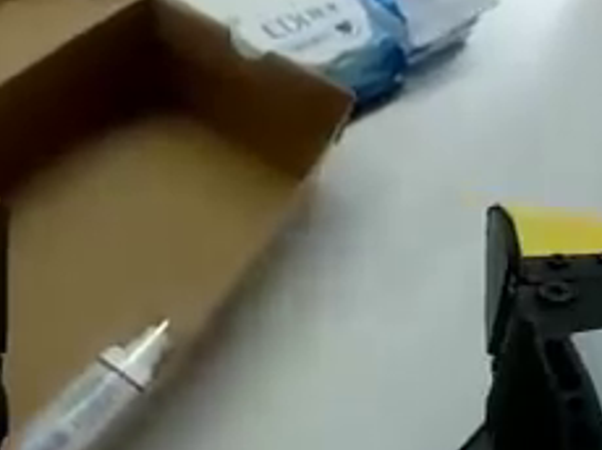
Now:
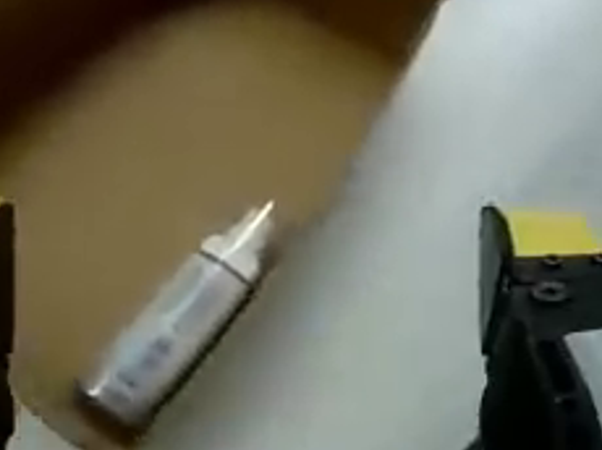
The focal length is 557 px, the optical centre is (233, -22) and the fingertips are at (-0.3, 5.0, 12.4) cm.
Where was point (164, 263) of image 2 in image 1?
[70, 366]
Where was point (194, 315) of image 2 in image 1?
[92, 414]
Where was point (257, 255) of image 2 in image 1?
[152, 366]
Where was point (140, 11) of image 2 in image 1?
[81, 130]
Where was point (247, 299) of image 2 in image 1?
[142, 402]
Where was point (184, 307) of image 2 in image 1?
[83, 406]
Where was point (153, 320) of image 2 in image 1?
[55, 415]
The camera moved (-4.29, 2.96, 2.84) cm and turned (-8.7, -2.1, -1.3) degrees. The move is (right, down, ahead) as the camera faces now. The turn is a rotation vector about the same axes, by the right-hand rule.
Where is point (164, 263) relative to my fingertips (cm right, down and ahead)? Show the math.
Same point in image 1: (70, 366)
Lens distortion: too large to triangulate
Depth ≈ 22.5 cm
Right of the camera ≈ -3.1 cm
Down from the camera ≈ 12.8 cm
Offset = (right, down, depth) − fingertips = (-3.1, 12.8, 22.5) − (-0.3, 5.0, 12.4) = (-2.8, 7.8, 10.1) cm
Would the fingertips close on that exact spot? no
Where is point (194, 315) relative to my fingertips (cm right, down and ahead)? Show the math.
Same point in image 1: (92, 414)
Lens distortion: too large to triangulate
Depth ≈ 18.7 cm
Right of the camera ≈ -1.5 cm
Down from the camera ≈ 13.1 cm
Offset = (right, down, depth) − fingertips = (-1.5, 13.1, 18.7) − (-0.3, 5.0, 12.4) = (-1.2, 8.1, 6.3) cm
Would the fingertips close on that exact spot? no
